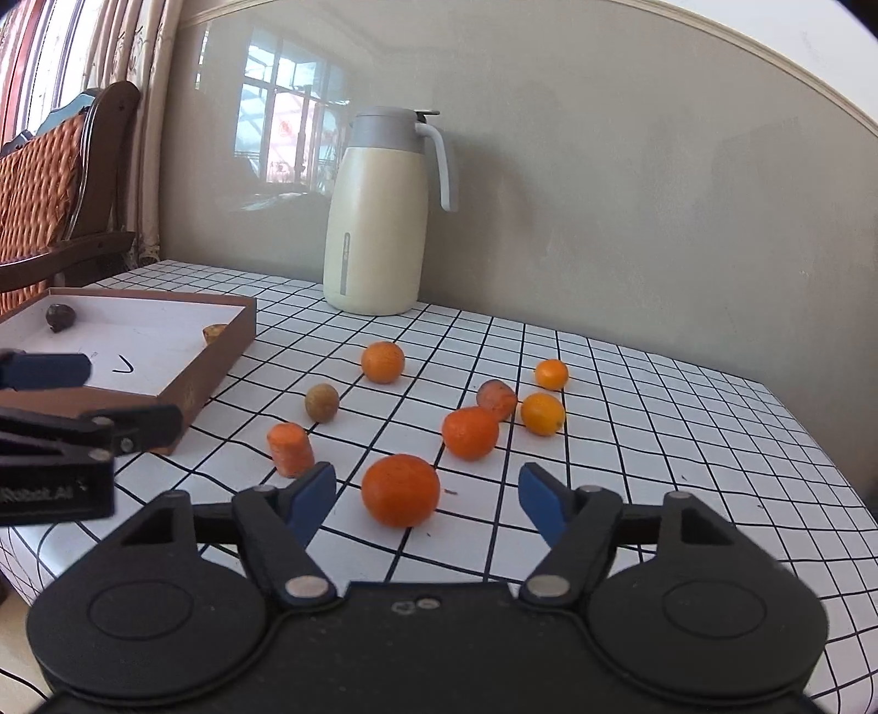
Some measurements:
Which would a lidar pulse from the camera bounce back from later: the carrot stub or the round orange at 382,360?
the round orange
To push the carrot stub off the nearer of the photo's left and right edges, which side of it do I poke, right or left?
right
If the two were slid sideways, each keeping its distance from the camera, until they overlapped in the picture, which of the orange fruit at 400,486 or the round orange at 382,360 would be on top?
the orange fruit
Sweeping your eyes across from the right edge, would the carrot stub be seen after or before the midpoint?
after
